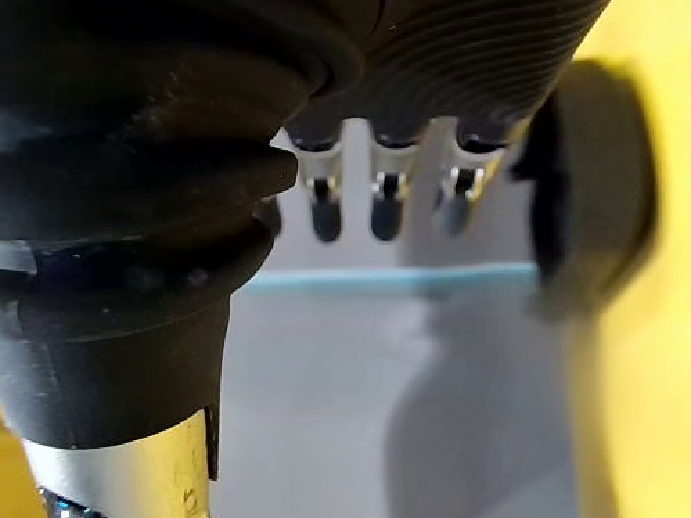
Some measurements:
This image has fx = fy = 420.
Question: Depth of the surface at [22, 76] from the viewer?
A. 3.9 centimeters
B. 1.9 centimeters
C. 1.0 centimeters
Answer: A. 3.9 centimeters

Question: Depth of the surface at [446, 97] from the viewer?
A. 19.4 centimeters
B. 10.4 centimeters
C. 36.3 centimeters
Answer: B. 10.4 centimeters

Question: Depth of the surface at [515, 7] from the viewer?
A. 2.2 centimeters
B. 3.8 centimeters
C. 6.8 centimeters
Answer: C. 6.8 centimeters

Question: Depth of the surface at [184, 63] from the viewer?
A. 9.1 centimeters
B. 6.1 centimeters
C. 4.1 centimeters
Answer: C. 4.1 centimeters

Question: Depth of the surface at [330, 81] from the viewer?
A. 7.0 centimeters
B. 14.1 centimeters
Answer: A. 7.0 centimeters

